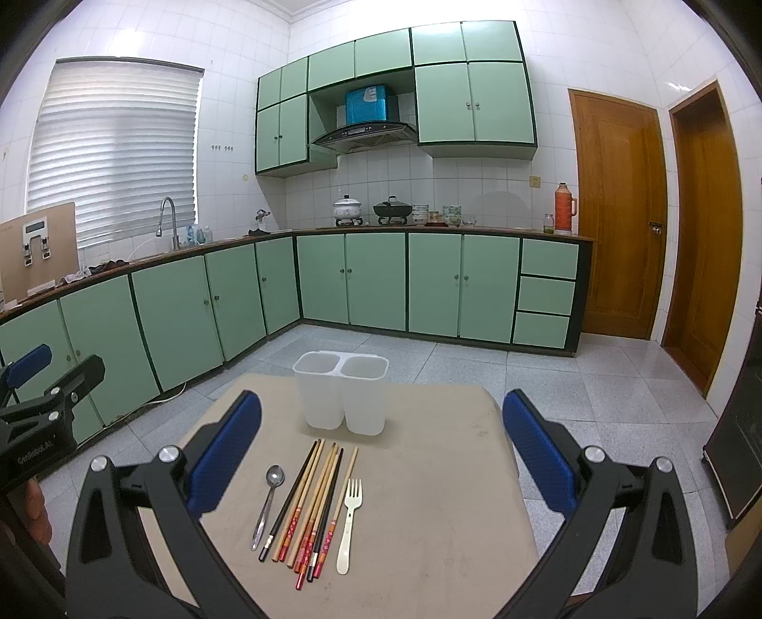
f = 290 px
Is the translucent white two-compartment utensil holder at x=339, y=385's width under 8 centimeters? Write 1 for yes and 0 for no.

0

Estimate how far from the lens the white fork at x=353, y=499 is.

34.1 centimeters

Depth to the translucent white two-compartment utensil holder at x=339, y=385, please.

44.4 centimeters

